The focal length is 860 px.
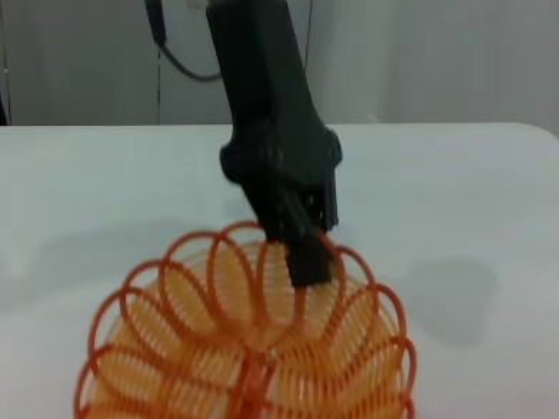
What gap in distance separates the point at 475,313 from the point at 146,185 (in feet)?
0.897

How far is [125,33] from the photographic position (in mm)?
1493

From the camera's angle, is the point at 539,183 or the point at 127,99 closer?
the point at 539,183

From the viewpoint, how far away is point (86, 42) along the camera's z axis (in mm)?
1495

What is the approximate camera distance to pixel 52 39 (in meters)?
1.487

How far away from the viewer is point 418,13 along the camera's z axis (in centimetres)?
116.3

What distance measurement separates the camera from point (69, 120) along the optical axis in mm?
1569

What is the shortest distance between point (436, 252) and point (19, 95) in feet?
3.590

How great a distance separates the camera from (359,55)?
1.368 metres

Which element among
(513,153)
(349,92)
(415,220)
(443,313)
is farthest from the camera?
(349,92)

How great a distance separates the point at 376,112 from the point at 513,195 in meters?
0.599

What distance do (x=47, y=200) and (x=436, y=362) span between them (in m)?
0.310

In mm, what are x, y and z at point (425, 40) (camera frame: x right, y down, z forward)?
(190, -221, 1152)

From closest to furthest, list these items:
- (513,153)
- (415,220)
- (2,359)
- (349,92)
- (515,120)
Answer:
(2,359)
(415,220)
(513,153)
(515,120)
(349,92)

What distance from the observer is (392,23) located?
1.244 m

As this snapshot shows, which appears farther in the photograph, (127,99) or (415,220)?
(127,99)

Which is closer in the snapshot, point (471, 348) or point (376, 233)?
point (471, 348)

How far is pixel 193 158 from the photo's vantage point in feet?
2.433

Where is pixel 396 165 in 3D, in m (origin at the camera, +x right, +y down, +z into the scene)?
(0.104, -0.039, 0.775)

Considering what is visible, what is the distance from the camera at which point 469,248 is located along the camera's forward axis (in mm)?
651

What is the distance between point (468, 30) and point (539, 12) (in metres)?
0.135

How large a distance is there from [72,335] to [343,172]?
1.061 feet

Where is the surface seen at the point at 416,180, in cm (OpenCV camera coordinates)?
(11.7, -2.4, 74.7)
